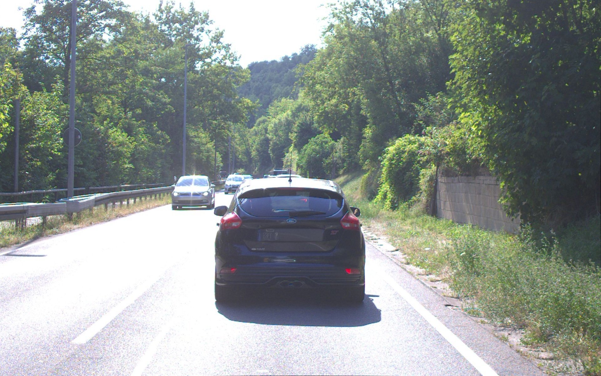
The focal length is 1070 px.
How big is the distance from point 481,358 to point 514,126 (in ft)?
33.1

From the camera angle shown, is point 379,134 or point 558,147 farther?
point 379,134

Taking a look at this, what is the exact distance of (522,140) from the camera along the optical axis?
1806 cm

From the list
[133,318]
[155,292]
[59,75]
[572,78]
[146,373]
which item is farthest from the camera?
[59,75]

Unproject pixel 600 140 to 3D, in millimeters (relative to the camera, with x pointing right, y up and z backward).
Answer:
(4878, 706, -17302)

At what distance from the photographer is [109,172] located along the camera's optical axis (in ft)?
181

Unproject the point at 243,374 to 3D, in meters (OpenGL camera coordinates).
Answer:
(-0.41, -1.42, -8.08)

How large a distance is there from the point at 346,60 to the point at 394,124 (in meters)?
6.02

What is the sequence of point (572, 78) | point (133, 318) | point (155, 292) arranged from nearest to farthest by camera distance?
point (133, 318), point (155, 292), point (572, 78)

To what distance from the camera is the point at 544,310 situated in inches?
399

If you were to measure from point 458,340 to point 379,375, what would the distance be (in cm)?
195

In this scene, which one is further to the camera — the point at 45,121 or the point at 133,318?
the point at 45,121

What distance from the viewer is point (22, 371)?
26.8 feet

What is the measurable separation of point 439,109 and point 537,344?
38.8 metres

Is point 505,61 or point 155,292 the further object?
point 505,61

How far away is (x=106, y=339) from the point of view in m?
9.75

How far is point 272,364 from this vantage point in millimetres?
8562

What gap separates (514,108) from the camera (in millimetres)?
18512

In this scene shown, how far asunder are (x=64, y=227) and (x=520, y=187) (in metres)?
13.3

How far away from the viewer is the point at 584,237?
1612cm

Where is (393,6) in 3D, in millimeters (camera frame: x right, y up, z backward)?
(5074, 9458, -57468)

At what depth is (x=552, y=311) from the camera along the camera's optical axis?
10.0 meters

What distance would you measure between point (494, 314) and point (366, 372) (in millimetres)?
3511
